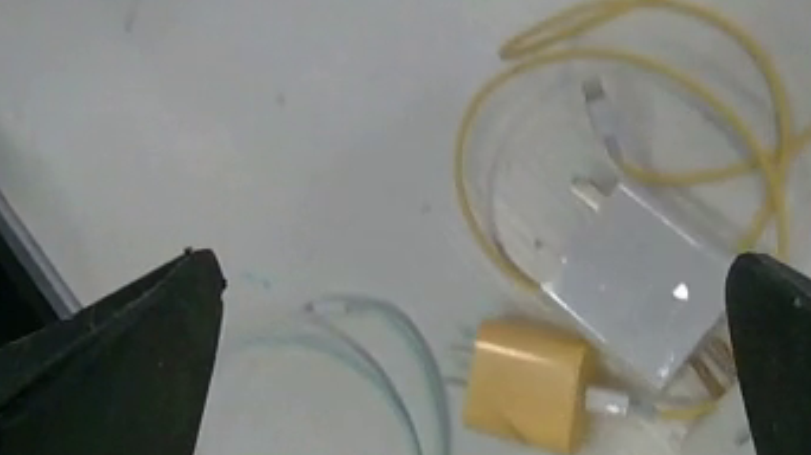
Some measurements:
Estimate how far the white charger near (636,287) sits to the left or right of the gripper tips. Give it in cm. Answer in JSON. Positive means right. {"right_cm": 5.4}
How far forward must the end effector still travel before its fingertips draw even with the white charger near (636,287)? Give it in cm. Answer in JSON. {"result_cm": 9.0}
